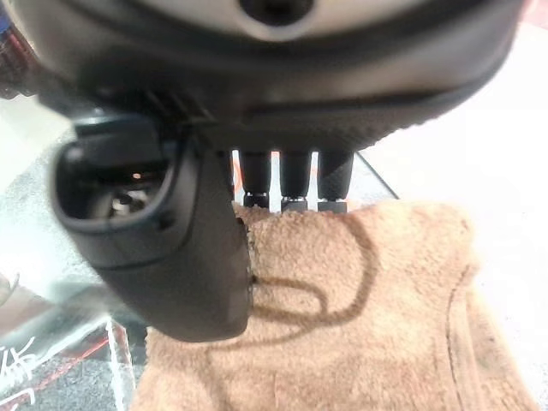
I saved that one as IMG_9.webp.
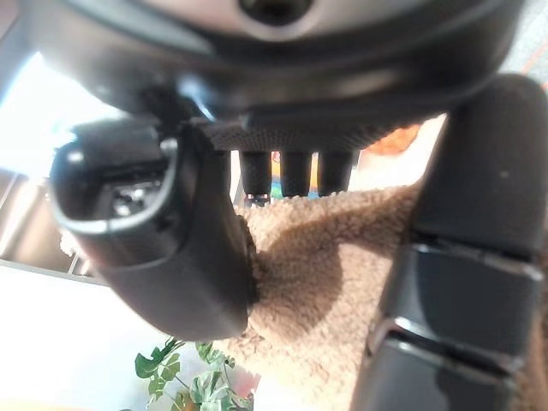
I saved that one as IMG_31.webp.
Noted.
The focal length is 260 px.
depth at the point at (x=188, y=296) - 6.7 centimeters.
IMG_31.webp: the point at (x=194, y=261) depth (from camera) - 6.3 centimeters.
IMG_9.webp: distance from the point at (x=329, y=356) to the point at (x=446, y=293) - 6.9 centimeters.
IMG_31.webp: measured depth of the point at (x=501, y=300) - 6.2 centimeters.
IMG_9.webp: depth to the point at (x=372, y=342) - 12.5 centimeters.
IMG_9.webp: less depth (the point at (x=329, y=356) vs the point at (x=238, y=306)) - The point at (x=238, y=306).
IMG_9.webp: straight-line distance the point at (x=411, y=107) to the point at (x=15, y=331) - 28.2 centimeters.
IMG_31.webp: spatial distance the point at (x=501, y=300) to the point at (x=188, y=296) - 7.8 centimeters.
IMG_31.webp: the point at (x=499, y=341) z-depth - 6.0 centimeters.
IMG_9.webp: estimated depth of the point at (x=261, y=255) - 14.6 centimeters.
